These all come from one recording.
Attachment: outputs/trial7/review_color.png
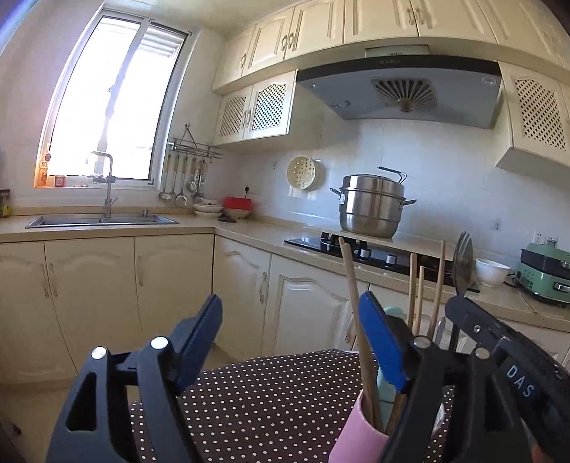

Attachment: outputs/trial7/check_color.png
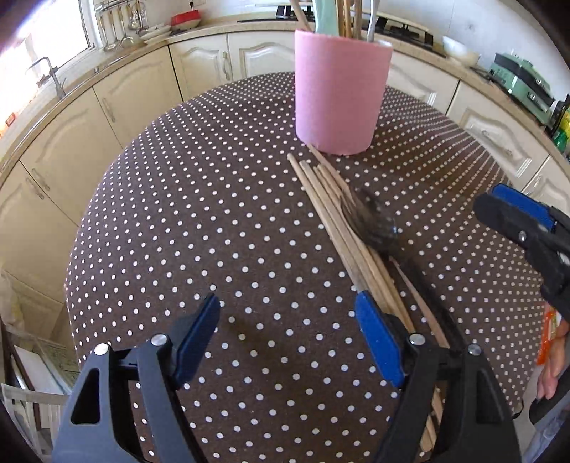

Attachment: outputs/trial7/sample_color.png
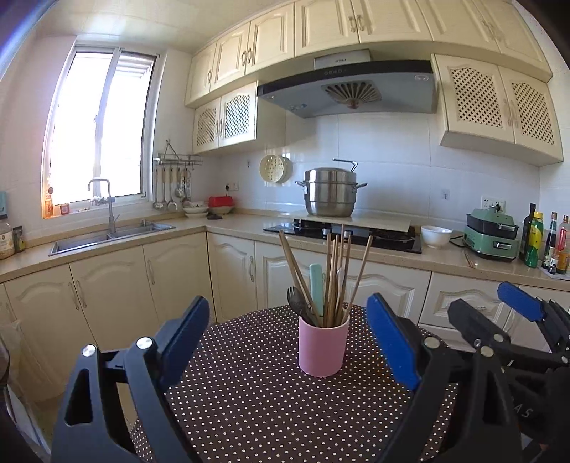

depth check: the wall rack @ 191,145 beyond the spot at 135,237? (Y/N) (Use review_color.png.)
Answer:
Y.
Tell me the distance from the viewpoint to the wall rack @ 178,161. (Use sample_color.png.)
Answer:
The wall rack @ 178,161 is at a depth of 158.5 centimeters.
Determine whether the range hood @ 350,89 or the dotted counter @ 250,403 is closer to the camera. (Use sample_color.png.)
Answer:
Of the two, the range hood @ 350,89 and the dotted counter @ 250,403, the one nearest the camera is the dotted counter.
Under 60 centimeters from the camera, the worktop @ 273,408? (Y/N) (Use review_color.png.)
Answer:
Y.
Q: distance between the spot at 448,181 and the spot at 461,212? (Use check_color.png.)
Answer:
The straight-line distance between the spot at 448,181 and the spot at 461,212 is 4.1 centimeters.
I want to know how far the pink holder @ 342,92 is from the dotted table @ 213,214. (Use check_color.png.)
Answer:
The real-world distance between the pink holder @ 342,92 and the dotted table @ 213,214 is approximately 13.7 centimeters.
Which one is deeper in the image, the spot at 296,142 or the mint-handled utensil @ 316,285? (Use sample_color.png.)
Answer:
Comparing the spot at 296,142 and the mint-handled utensil @ 316,285, the more distant object is the spot at 296,142.
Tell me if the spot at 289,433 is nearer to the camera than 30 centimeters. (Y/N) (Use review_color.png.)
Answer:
Y.
